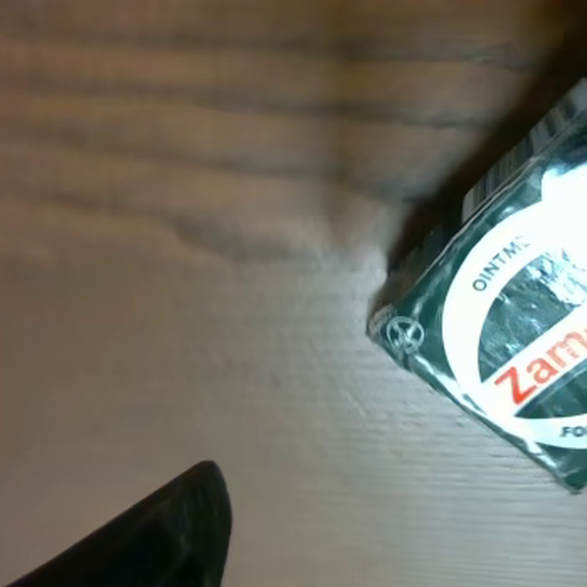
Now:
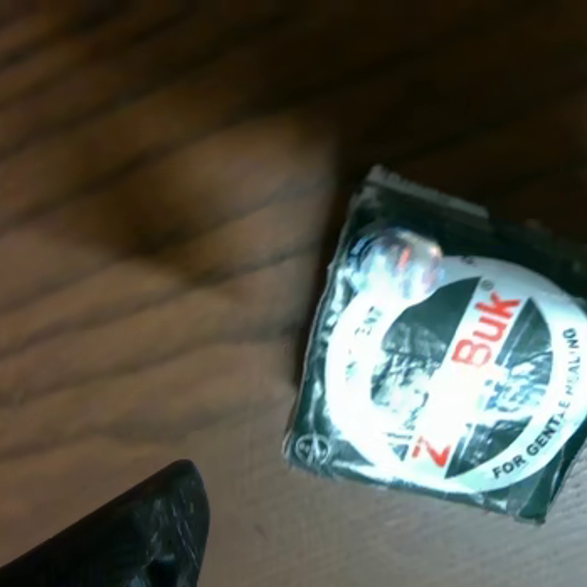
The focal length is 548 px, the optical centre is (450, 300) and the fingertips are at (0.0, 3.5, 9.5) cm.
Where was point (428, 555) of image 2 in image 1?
[423, 469]
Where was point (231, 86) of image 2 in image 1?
out of view
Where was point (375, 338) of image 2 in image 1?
[529, 255]
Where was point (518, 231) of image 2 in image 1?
out of view
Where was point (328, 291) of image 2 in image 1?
[511, 183]
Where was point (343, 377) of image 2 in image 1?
[475, 277]
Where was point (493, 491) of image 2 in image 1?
[551, 447]
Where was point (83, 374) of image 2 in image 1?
[177, 150]
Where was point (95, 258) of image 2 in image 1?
[253, 31]
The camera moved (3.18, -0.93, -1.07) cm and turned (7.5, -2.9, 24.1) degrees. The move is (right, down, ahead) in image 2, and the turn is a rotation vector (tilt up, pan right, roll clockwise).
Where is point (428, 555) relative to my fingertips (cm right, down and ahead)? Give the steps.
In image 1: (423, 469)
Lens distortion: small
Without the rotation = (423, 469) rotated by (-7.5, 2.9, -24.1) degrees = (540, 540)
Shift in x = 540 - 428 = 112 px
Pixels from centre = 540 - 450 = 90 px
Depth = (focal length * move right - pixels from centre * move ahead) / shift = (548 * 3.18 - 90 * (-1.07)) / 112 = (1742.64 - (-96.3)) / 112 = 1838.94 / 112 = 16.4 cm
Right of the camera = (x - centre x) * depth / focal length = (428 - 450) * 16.4 / 548 = -0.7 cm
Down from the camera = (y - centre y) * depth / focal length = (555 - 300) * 16.4 / 548 = 7.6 cm
From the fingertips = (right, down, depth) - fingertips = (-0.7, 7.6, 16.4) - (0.0, 3.5, 9.5) = (-0.7, 4.1, 6.9) cm
Is that point where the fingertips would close? no
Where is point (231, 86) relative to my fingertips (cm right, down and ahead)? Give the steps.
In image 1: out of view, so can't triangulate
Estimated depth ~ 10.7 cm
Right of the camera = (x - centre x) * depth / focal length = (231 - 450) * 10.7 / 548 = -4.3 cm
Down from the camera = (y - centre y) * depth / focal length = (86 - 300) * 10.7 / 548 = -4.2 cm
From the fingertips = (right, down, depth) - fingertips = (-4.3, -4.2, 10.7) - (0.0, 3.5, 9.5) = (-4.3, -7.7, 1.2) cm
Is that point where the fingertips would close? no
